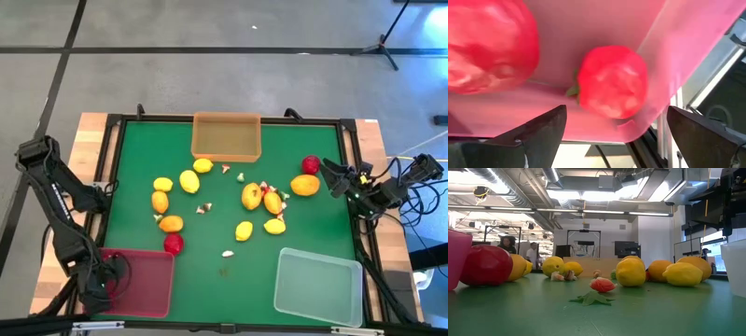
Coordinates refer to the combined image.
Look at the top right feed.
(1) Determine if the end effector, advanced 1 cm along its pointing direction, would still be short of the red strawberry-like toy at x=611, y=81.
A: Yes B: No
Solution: A
